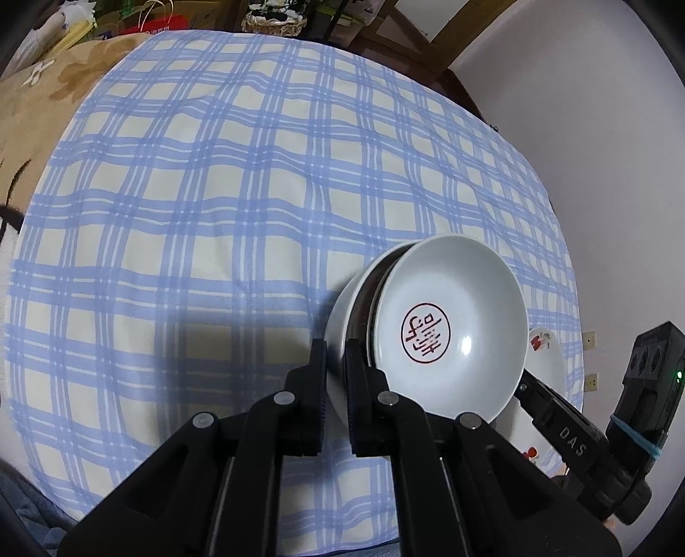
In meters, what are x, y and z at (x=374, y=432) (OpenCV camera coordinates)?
(0.011, 0.045, 0.068)

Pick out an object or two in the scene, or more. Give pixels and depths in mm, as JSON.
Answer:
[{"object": "checked cloth", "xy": [192, 193], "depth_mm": 154}]

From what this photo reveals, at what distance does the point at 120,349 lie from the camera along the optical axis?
11.2cm

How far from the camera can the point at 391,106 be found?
0.260 metres

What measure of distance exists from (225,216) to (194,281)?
47mm

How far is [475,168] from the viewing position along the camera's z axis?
11.99 inches

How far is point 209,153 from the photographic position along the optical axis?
166mm

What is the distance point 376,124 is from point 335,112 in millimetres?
47

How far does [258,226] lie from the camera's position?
0.164 metres

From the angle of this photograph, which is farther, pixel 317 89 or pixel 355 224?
pixel 317 89

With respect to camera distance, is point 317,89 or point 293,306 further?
point 317,89

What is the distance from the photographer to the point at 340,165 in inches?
8.11

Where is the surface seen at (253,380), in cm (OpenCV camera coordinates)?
(-5.0, 6.0, 14.2)

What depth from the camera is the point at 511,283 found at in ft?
0.461

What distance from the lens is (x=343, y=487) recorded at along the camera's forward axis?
0.464 ft

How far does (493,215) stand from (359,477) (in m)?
0.313

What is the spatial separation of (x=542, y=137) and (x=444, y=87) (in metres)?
0.929
